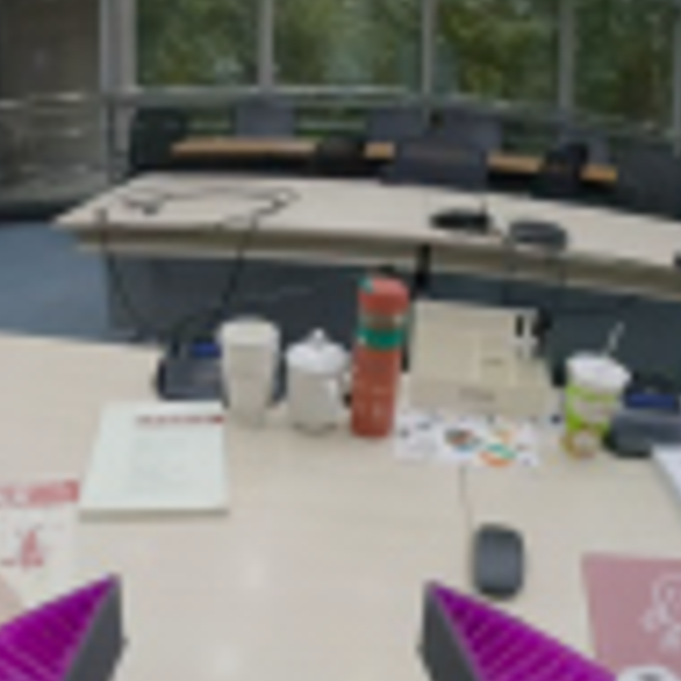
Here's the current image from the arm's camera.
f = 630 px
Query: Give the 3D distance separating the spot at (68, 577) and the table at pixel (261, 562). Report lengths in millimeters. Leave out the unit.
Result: 214
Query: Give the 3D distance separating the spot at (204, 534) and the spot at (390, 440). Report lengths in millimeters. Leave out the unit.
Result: 317
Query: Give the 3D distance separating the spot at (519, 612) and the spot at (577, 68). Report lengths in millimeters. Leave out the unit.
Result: 5722
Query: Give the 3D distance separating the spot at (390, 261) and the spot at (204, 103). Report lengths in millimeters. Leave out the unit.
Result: 3758
